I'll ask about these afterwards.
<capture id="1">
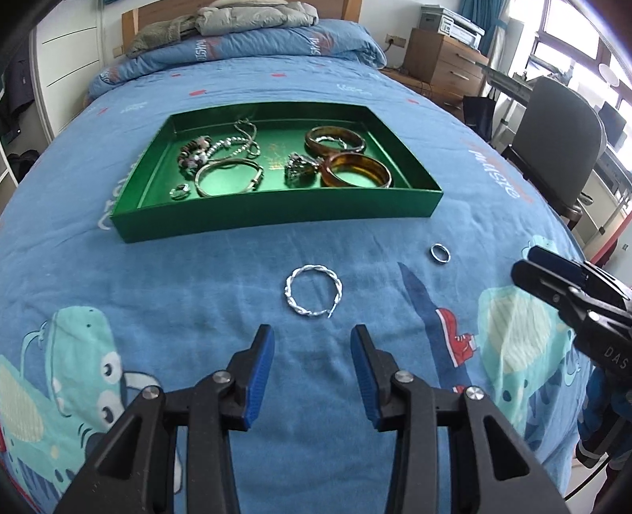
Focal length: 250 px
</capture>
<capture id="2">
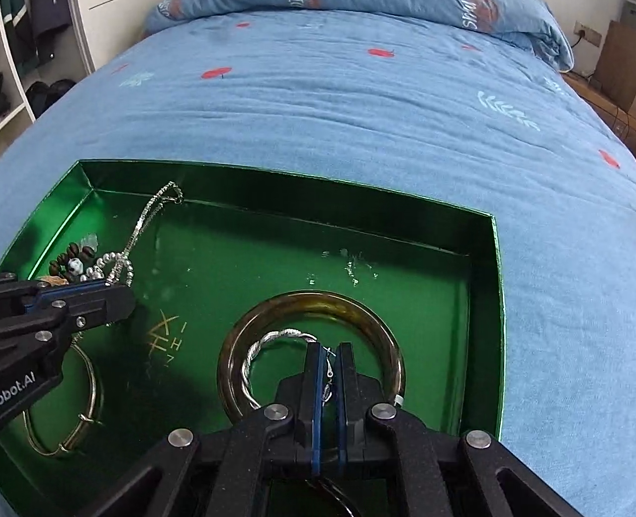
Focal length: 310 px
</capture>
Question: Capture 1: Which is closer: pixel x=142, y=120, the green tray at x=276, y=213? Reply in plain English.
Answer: Of pixel x=142, y=120 and the green tray at x=276, y=213, nearest the camera position is the green tray at x=276, y=213.

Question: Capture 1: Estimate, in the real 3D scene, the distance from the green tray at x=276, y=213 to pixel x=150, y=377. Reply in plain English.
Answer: A string stretched from the green tray at x=276, y=213 to pixel x=150, y=377 would measure 154 millimeters.

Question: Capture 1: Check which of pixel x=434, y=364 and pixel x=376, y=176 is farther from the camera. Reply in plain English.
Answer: Ranking pixel x=434, y=364 and pixel x=376, y=176 by depth, the farther comes out as pixel x=376, y=176.

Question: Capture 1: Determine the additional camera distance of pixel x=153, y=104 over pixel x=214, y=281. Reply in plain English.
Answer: The depth of pixel x=153, y=104 minus the depth of pixel x=214, y=281 comes out to 226 millimeters.

